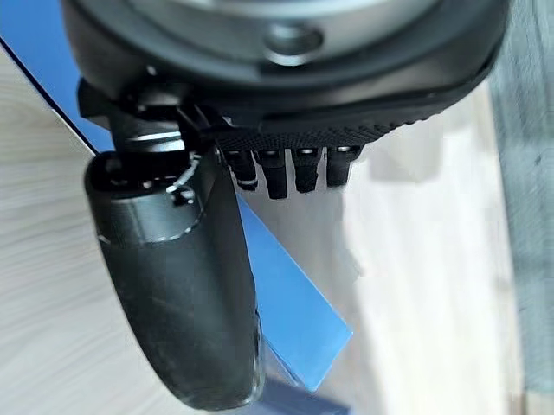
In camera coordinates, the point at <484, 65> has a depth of 2.0 inches.
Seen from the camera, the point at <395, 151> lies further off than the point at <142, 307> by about 4.1 inches.
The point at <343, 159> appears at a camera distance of 4.7 inches.
